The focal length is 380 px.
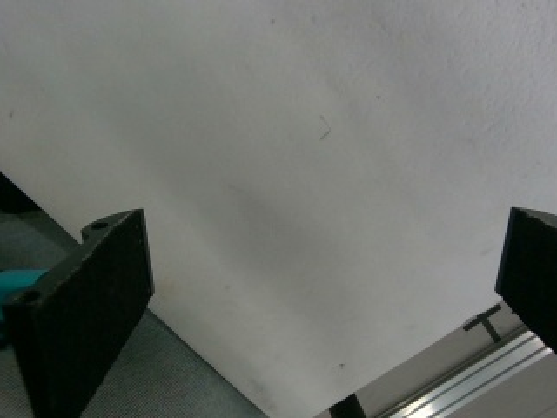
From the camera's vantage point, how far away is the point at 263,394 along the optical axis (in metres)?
0.162

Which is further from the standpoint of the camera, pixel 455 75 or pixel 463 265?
pixel 463 265

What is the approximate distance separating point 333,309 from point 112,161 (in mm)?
100

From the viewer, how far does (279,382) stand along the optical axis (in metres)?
0.161

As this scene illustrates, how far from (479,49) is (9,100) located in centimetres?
15.8

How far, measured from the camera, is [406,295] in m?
0.152

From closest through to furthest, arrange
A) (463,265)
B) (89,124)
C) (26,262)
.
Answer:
(89,124) → (463,265) → (26,262)

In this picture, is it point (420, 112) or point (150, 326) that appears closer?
point (420, 112)

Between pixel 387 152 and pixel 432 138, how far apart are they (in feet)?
0.055

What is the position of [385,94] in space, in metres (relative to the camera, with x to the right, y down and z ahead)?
(0.037, -0.039, 0.130)

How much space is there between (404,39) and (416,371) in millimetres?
907

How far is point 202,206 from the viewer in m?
0.138

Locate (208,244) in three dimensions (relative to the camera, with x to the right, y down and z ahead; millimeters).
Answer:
(-26, 13, 142)

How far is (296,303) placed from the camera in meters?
0.151

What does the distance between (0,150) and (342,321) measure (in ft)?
0.457

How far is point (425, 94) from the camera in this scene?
0.130 m

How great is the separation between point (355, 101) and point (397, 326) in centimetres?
9.2

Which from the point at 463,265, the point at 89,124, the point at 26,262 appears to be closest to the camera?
the point at 89,124

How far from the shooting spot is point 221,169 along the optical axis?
134 millimetres

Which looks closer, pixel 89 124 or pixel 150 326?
pixel 89 124

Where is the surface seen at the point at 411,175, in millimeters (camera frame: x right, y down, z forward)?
(49, -12, 138)

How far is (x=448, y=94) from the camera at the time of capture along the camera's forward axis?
0.130 metres

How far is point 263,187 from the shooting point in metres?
0.137
